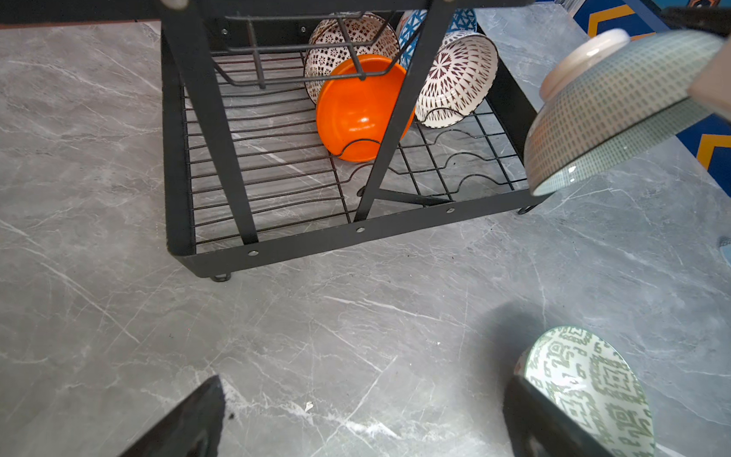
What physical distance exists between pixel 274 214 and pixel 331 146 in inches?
3.81

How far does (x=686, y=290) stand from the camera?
0.378m

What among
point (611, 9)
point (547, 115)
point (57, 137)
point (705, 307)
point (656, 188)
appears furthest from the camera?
point (611, 9)

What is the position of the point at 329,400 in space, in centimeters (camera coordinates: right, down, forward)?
(-3.2, 14.5, 26.1)

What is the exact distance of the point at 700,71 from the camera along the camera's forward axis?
126mm

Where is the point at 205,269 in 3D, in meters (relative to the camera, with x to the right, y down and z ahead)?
(-0.139, 0.034, 0.253)

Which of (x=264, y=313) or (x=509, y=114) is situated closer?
(x=264, y=313)

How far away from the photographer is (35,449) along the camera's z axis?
0.217 meters

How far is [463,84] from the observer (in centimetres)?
39.9

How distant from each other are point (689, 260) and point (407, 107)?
50.2 centimetres

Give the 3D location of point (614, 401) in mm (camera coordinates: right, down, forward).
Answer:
(231, 150, 268)

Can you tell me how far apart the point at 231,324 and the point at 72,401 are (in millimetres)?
124

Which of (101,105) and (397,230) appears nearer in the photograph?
(397,230)

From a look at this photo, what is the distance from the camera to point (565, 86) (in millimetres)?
166

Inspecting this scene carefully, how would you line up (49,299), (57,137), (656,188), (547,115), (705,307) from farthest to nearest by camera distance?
(656,188) > (705,307) > (57,137) > (49,299) > (547,115)

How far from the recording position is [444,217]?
1.011 feet

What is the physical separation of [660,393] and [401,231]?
0.330 meters

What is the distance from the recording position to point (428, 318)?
0.307 metres

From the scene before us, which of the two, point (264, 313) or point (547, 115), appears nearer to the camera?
point (547, 115)

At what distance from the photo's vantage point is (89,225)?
28.6cm

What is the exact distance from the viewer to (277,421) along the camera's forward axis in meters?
0.249

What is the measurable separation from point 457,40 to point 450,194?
0.161m

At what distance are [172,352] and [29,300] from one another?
0.132 m
